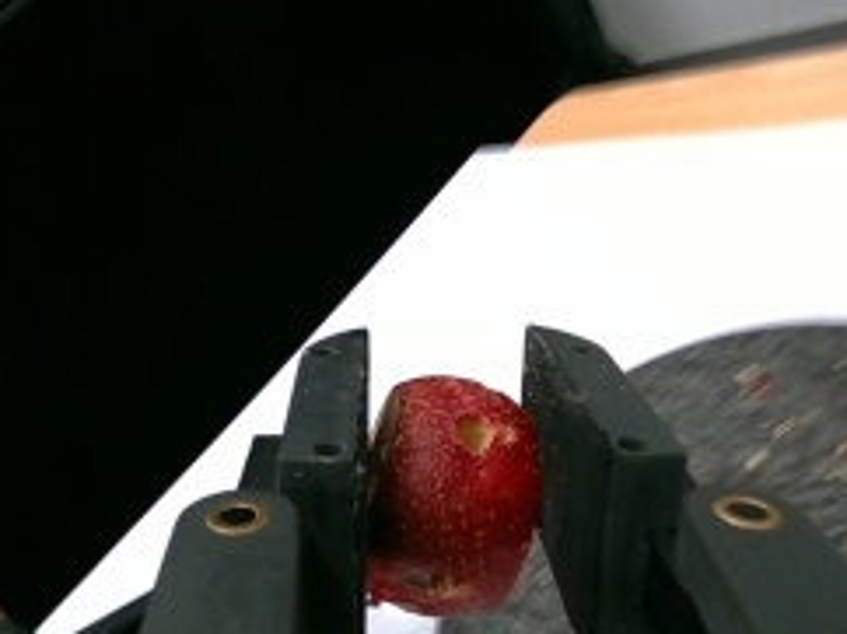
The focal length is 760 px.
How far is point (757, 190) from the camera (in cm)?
37.2
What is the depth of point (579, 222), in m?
0.458
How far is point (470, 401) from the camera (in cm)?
9.5
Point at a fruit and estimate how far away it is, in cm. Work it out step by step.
Pixel: (453, 474)
Endpoints: (455, 376), (455, 614)
Span in pixels = 614 − 376 = 238 px
Actual span ≈ 3.0 cm
Distance = focal length × actual span / span in pixels = 760 × 3.0 / 238 = 9.6 cm
